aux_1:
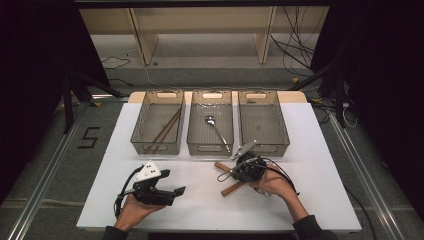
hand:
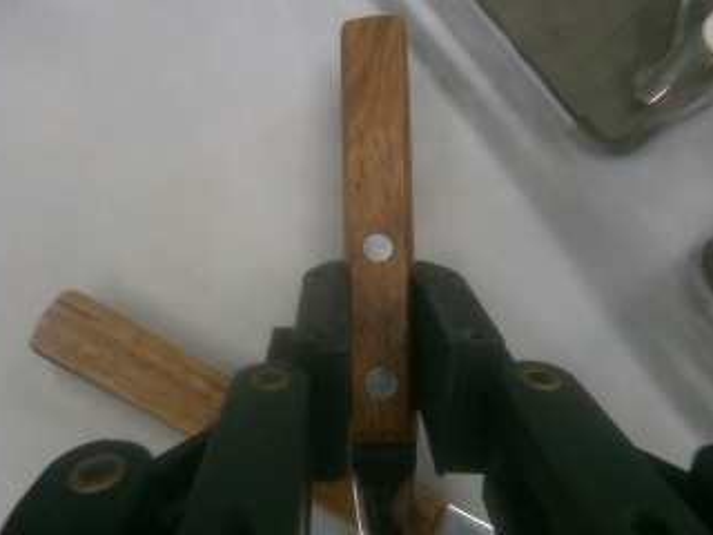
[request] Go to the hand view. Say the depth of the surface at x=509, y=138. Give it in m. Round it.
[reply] approx. 0.13m
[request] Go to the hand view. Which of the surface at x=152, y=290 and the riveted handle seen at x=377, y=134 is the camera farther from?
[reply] the surface at x=152, y=290
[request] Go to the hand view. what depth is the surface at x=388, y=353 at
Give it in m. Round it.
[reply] approx. 0.08m
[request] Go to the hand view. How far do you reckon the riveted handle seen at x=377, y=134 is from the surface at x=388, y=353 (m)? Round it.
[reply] approx. 0.04m
